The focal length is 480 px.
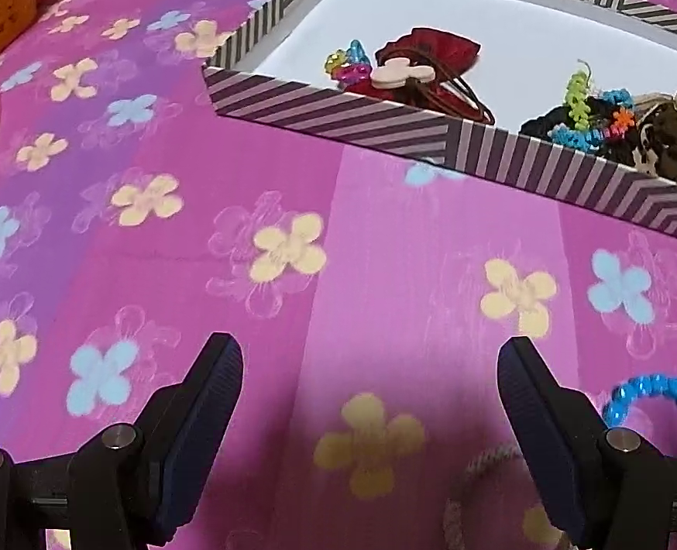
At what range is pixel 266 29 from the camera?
292mm

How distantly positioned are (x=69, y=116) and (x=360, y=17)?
0.766 ft

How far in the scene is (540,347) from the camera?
0.188 metres

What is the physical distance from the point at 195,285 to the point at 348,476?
11.0 centimetres

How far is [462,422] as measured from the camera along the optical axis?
0.175 metres

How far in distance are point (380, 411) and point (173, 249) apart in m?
0.126

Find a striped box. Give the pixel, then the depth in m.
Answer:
[621, 189], 0.199 m

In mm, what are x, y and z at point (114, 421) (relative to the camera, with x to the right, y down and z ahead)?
(-96, 64, 183)

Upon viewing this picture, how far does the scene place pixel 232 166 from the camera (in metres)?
0.255

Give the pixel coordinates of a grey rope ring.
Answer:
[489,537]

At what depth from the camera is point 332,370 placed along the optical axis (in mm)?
191

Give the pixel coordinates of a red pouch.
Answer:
(428, 52)

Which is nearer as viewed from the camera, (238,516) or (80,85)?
(238,516)

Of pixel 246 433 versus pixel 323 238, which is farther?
pixel 323 238

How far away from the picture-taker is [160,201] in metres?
0.245

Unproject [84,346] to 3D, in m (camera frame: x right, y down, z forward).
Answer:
(-0.120, 0.036, 0.202)

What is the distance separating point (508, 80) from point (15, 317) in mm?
328

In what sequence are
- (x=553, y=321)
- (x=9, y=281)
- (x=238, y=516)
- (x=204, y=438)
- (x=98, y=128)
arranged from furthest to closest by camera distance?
(x=98, y=128), (x=9, y=281), (x=553, y=321), (x=238, y=516), (x=204, y=438)

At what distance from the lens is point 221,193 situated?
0.803 ft

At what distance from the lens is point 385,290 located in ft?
0.685
